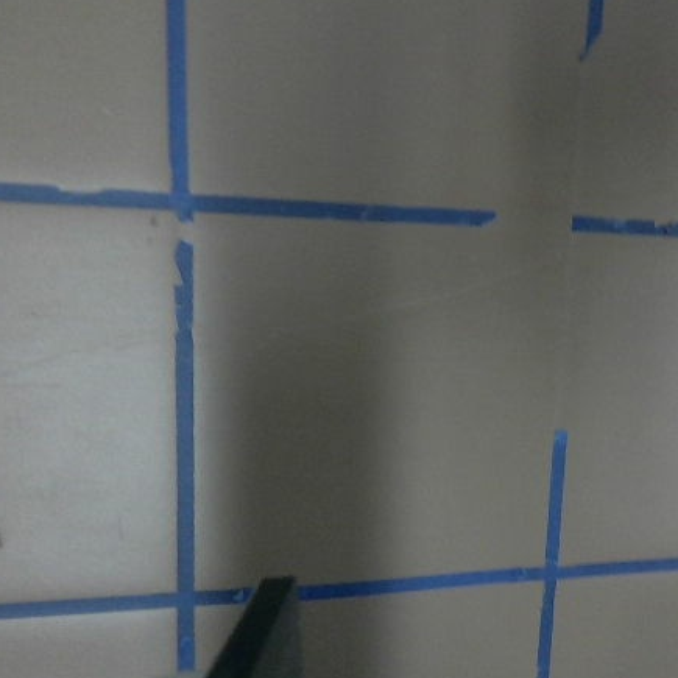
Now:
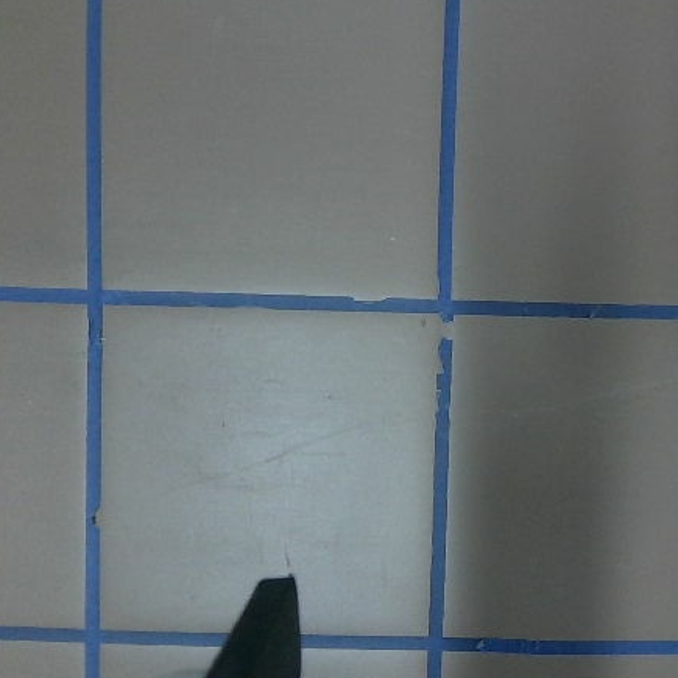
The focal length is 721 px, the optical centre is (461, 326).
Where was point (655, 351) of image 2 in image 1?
[434, 261]
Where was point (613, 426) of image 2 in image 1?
[388, 345]
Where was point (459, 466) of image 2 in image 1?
[206, 395]
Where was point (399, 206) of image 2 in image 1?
[118, 75]
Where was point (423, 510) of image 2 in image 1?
[163, 448]
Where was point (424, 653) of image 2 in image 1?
[173, 612]
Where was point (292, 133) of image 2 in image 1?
out of view
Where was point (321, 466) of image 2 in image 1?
[28, 401]
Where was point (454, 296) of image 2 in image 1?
[193, 190]
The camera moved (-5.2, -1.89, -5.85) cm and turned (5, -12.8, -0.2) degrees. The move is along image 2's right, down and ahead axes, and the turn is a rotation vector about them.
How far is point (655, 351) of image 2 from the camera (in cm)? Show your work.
In image 1: (434, 261)
Lens distortion: small
Without the rotation = (434, 261) rotated by (-5, 12.8, 0.2) degrees = (597, 324)
Parallax in x = 597 − 655 = -58 px
Pixels from centre = 597 − 461 = 136 px
Depth = (focal length × move right − pixels from centre × move ahead) ÷ parallax = (721 × (-5.2) − 136 × (-5.85)) ÷ (-58) = (-3749.2 − (-795.6)) ÷ (-58) = -2953.6 ÷ (-58) = 50.9 cm
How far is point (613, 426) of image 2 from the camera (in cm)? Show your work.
In image 1: (388, 345)
Lens distortion: small
Without the rotation = (388, 345) rotated by (-5, 12.8, 0.2) degrees = (550, 409)
Parallax in x = 550 − 613 = -63 px
Pixels from centre = 550 − 461 = 89 px
Depth = (focal length × move right − pixels from centre × move ahead) ÷ parallax = (721 × (-5.2) − 89 × (-5.85)) ÷ (-63) = (-3749.2 − (-520.65)) ÷ (-63) = -3228.55 ÷ (-63) = 51.2 cm
